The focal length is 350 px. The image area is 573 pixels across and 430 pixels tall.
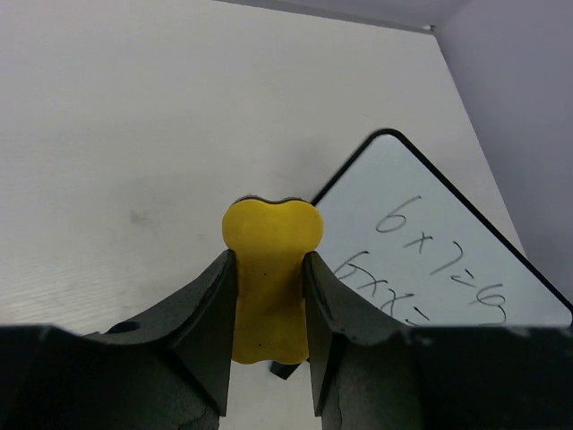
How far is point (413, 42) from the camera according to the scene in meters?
0.66

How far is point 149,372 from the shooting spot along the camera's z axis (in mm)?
32

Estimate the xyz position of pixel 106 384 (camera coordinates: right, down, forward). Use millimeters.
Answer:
(-16, 15, 31)

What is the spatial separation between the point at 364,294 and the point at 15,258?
0.969ft

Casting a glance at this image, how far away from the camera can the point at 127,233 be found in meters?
0.32

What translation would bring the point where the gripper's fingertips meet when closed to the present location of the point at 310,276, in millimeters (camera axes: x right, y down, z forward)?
(14, 3, -27)

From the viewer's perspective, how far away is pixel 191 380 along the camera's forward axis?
3.9cm

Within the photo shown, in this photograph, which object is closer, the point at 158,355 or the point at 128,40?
the point at 158,355

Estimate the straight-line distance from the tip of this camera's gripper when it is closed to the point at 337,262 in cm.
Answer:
18.1

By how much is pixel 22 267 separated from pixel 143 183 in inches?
4.74

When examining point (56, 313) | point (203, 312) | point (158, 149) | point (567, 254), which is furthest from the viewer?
point (567, 254)

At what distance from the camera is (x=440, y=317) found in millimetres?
346

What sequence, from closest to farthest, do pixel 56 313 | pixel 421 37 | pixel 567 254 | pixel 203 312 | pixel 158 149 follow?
1. pixel 203 312
2. pixel 56 313
3. pixel 158 149
4. pixel 567 254
5. pixel 421 37

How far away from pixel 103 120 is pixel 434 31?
26.90 inches

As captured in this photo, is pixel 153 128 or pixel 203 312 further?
pixel 153 128

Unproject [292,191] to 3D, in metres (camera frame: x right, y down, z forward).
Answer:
(0.009, -0.034, 0.426)

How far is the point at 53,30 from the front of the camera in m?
0.34

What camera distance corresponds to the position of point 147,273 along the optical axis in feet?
1.04

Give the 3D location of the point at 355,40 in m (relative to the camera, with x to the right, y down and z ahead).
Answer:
(0.117, -0.293, 0.574)

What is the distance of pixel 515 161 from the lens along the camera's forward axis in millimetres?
649

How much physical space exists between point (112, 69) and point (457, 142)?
1.867 feet

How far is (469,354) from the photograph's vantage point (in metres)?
0.03

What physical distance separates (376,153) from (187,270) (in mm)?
205

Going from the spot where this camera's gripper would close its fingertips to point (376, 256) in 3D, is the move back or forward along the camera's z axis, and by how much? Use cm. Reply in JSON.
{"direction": "forward", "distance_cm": 17.4}

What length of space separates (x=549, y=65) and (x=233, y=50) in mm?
525

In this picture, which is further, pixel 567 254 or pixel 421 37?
pixel 421 37

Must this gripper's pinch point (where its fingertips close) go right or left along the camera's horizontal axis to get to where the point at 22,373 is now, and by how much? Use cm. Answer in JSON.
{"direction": "left", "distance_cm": 1.9}
